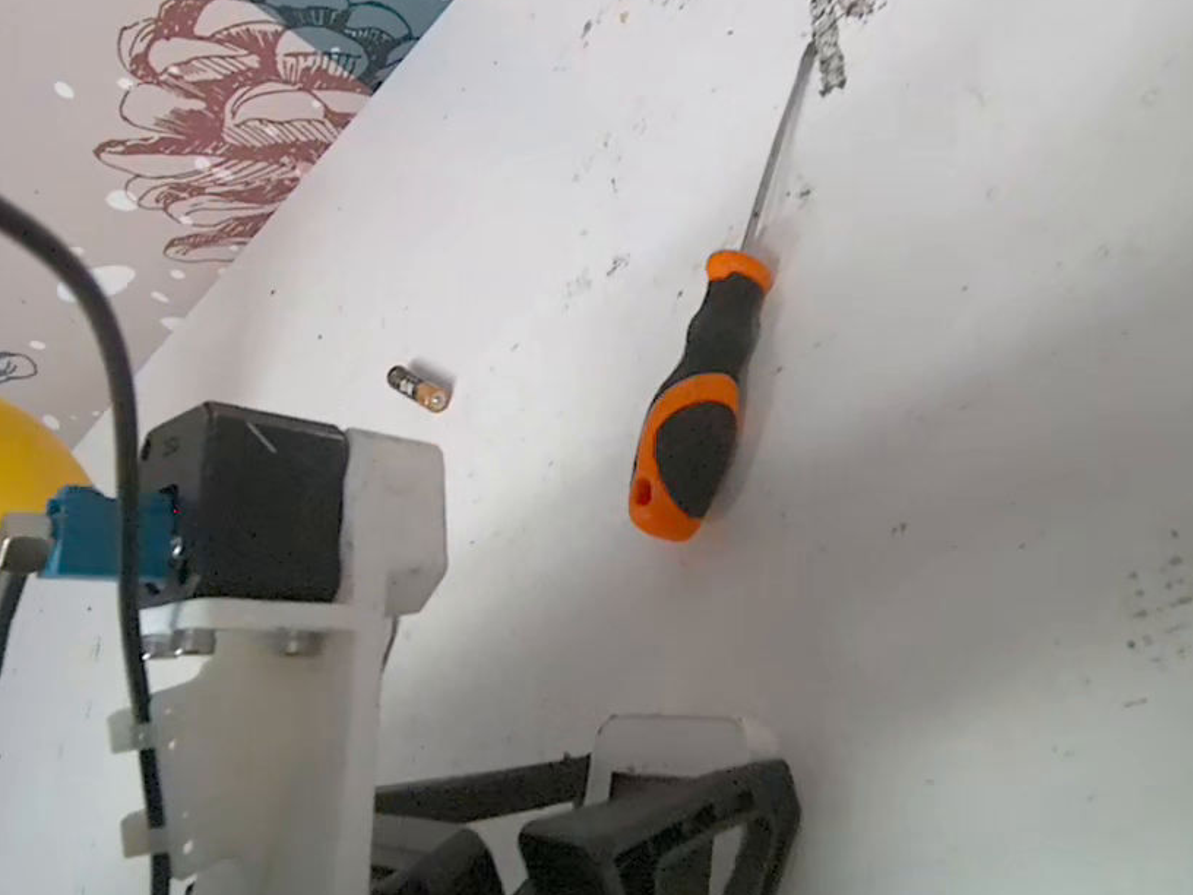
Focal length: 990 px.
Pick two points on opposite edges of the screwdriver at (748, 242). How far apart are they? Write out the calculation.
Actual size ≈ 15.5 cm
Endpoints: (658, 537), (809, 46)
Apparent size = sqrt((809 - 658)^2 + (537 - 46)^2) = 514 px
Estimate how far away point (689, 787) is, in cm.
20.5
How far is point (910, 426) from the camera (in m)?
0.244
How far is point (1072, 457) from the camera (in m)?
0.212
